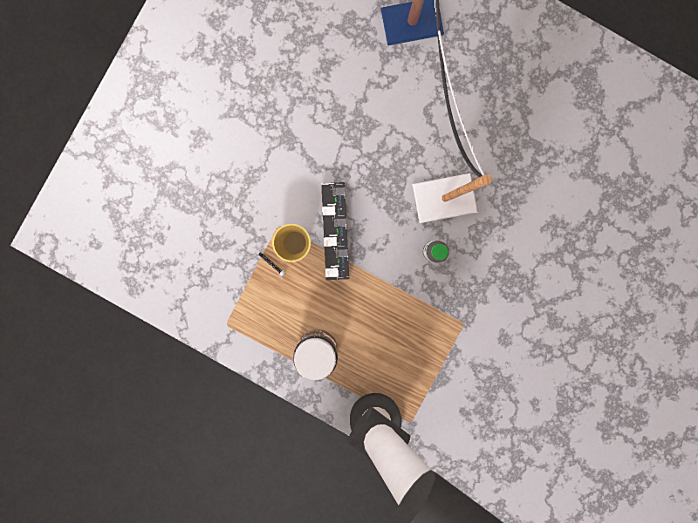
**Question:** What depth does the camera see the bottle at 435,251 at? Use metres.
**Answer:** 1.35 m, roughly.

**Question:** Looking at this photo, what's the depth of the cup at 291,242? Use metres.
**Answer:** Roughly 1.45 m from the viewpoint.

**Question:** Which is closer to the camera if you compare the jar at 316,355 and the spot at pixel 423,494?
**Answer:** Looks like the spot at pixel 423,494.

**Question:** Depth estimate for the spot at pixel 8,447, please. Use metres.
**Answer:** The depth is 2.23 m.

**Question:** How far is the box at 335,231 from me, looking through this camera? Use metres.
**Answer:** About 1.41 m from the camera.

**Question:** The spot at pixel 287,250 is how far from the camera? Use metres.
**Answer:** 1.45 m or so.

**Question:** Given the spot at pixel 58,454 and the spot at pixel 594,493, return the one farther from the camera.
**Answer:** Farther: the spot at pixel 58,454

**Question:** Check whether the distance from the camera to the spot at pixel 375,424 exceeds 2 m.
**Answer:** nope

